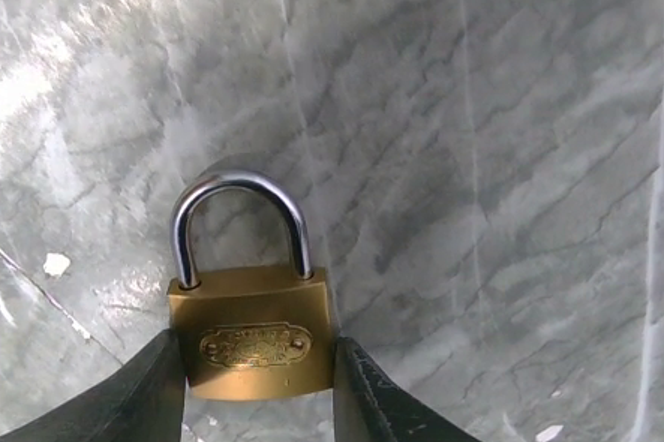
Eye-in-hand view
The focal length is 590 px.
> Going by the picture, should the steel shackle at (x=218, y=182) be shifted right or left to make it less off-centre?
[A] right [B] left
A
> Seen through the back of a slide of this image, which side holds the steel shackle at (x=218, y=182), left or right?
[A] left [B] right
B
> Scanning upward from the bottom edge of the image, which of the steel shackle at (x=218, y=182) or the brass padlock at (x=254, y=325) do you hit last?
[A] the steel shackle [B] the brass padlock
A
